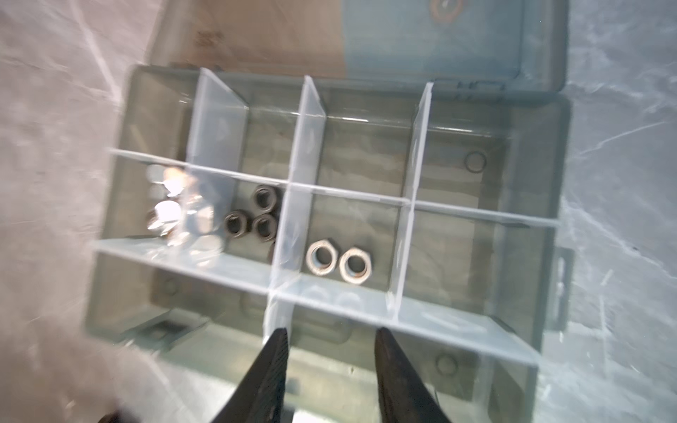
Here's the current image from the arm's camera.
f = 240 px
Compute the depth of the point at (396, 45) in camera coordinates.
19.4 centimeters.
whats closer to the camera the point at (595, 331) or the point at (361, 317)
The point at (361, 317).
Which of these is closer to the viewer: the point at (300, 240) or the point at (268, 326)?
The point at (268, 326).
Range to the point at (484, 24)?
18.2 centimeters.
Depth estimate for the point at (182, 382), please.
21.4 centimeters.
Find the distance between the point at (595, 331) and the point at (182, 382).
32.4 centimeters.
